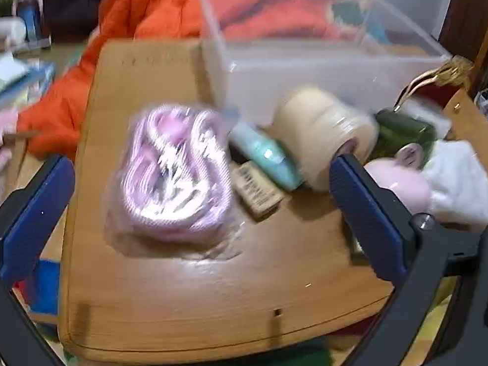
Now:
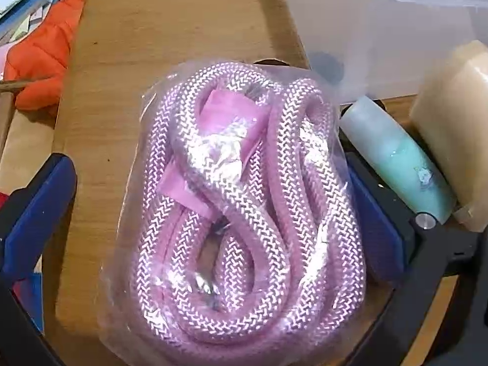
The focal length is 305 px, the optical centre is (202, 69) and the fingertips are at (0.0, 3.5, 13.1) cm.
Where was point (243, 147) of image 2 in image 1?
[176, 140]
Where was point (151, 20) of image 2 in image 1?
[133, 88]
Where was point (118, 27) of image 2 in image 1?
[113, 91]
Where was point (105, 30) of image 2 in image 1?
[106, 93]
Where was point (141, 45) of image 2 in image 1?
[127, 100]
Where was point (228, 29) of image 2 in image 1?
[176, 93]
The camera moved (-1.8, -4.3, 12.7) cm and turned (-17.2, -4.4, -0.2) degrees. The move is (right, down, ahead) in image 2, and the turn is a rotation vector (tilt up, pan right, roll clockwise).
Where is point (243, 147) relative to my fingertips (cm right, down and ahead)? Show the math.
In image 1: (176, 140)
Lens distortion: small
Corrected for the turn = (176, 140) rotated by (17.2, 4.4, 0.2) degrees = (200, 47)
Disparity in y = 47 − 147 = -100 px
Pixels from centre = 47 − 69 = -22 px
Depth = (focal length × move down − pixels from centre × move ahead) ÷ disparity = (305 × (-4.3) − (-22) × 12.7) ÷ (-100) = (-1311.5 − (-279.4)) ÷ (-100) = -1032.1 ÷ (-100) = 10.3 cm
Right of the camera = (x − centre x) × depth ÷ focal length = (243 − 202) × 10.3 ÷ 305 = 1.4 cm
Down from the camera = (y − centre y) × depth ÷ focal length = (147 − 69) × 10.3 ÷ 305 = 2.6 cm
Offset = (right, down, depth) − fingertips = (1.4, 2.6, 10.3) − (0.0, 3.5, 13.1) = (1.4, -0.9, -2.8) cm
Between the fingers? maybe
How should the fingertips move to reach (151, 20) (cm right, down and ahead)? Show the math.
In image 1: (133, 88)
Lens distortion: too large to triangulate
Depth ≈ 16.5 cm
Right of the camera = (x − centre x) × depth ÷ focal length = (151 − 202) × 16.5 ÷ 305 = -2.8 cm
Down from the camera = (y − centre y) × depth ÷ focal length = (20 − 69) × 16.5 ÷ 305 = -2.7 cm
Offset = (right, down, depth) − fingertips = (-2.8, -2.7, 16.5) − (0.0, 3.5, 13.1) = (-2.8, -6.2, 3.4) cm
Between the fingers? no
